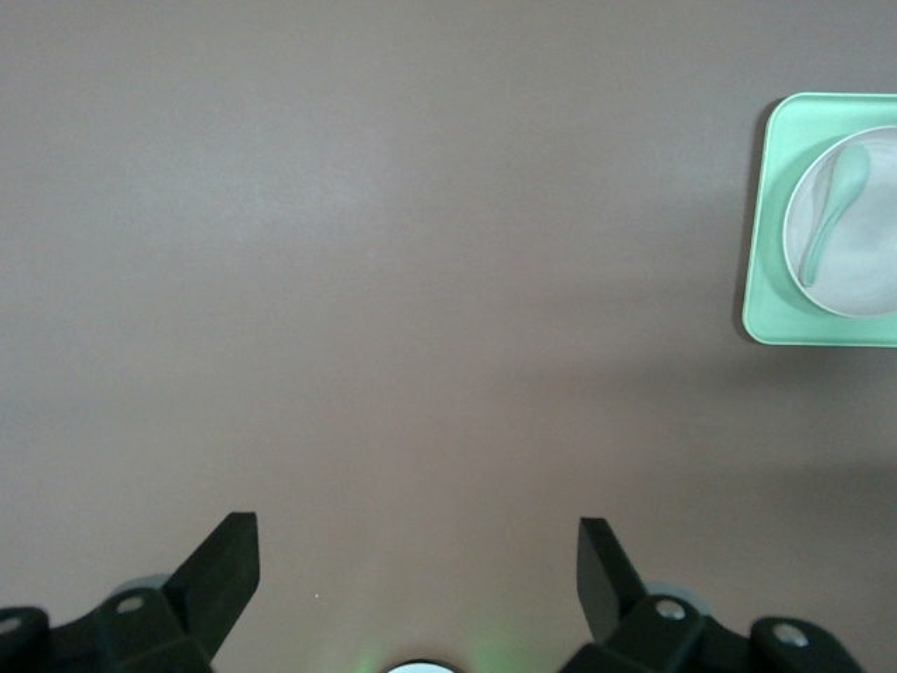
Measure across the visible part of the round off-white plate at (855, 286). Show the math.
True span ≈ 18.5 cm
Edge pixels: (840, 140), (840, 314)
Span in pixels = 314 - 140 = 174 px
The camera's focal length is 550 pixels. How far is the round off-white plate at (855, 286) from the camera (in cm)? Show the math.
Depth = focal length * true span / span in pixels = 550 * 18.5 / 174 = 58.5 cm
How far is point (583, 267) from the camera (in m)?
0.602
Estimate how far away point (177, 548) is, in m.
0.669
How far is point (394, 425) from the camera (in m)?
0.637
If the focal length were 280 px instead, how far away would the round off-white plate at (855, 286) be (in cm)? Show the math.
Depth = focal length * true span / span in pixels = 280 * 18.5 / 174 = 29.8 cm
